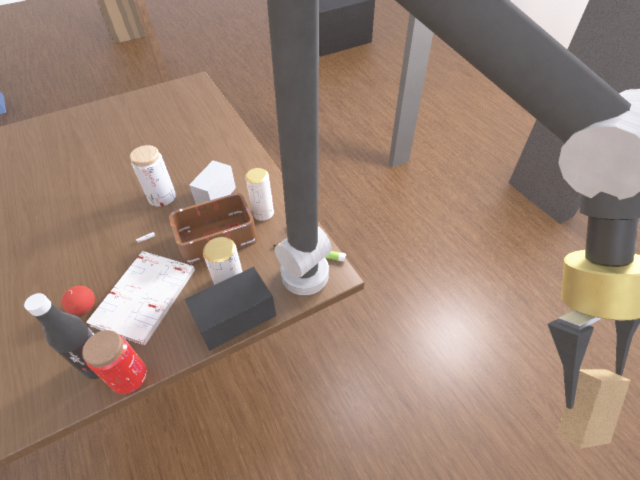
How far is it from the surface at column 145, row 237 over to the can located at column 221, row 259 in centimetres?
29.9 cm.
Assess if the can located at column 221, row 259 is at a larger distance from the camera than the jar located at column 114, row 361. Return a boolean.
True
Distance of the book located at column 142, row 297 from the lens in centimetres?
90.2 cm.
distance the book located at column 142, row 297 and the jar located at column 114, row 361
(in centimetres)
21.8 cm.
Does the surface at column 487, row 89 lie beyond 170 cm of the camera? Return a boolean.
True
I'm trying to figure out if the surface at column 186, row 414 or the surface at column 255, row 106 is closer to the camera. Which?
The surface at column 186, row 414.
